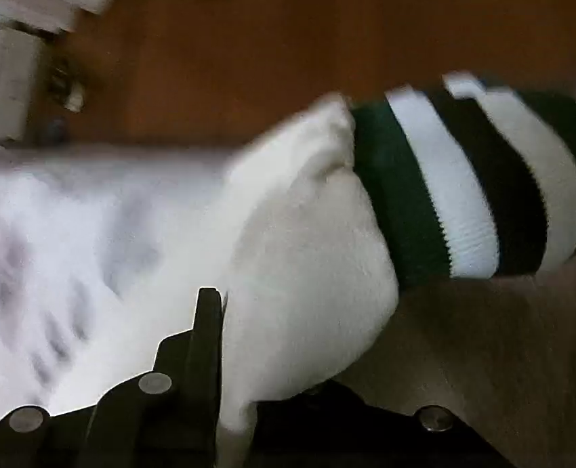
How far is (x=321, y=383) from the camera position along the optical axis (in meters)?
0.085

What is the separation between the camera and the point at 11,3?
37.83 inches

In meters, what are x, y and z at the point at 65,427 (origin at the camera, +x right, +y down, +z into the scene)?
(-0.041, 0.039, 0.067)

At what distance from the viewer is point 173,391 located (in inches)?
2.95

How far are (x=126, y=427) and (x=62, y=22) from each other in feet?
4.896

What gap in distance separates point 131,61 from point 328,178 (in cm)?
106.5

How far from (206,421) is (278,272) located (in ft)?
0.109

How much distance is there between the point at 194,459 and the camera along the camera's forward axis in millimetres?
65

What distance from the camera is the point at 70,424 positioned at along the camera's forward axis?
0.068 metres

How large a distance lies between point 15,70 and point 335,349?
5.327ft

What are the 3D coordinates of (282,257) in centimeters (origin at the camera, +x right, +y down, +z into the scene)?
(-0.1, 0.5, 8.7)

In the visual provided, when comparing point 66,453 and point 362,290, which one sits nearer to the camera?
point 66,453

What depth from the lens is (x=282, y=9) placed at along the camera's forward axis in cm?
69.7

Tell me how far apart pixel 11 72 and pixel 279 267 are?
1.604 meters

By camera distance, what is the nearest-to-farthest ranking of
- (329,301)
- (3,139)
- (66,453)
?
(66,453), (329,301), (3,139)

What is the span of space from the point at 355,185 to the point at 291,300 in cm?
2.8

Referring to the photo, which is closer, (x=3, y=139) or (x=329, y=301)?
(x=329, y=301)

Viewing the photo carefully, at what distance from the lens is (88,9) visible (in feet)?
3.536

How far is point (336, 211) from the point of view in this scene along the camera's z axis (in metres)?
0.087

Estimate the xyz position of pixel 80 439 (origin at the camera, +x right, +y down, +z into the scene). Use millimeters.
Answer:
(-37, 40, 64)

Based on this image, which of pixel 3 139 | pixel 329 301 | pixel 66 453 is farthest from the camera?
pixel 3 139

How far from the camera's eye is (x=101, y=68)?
41.34 inches
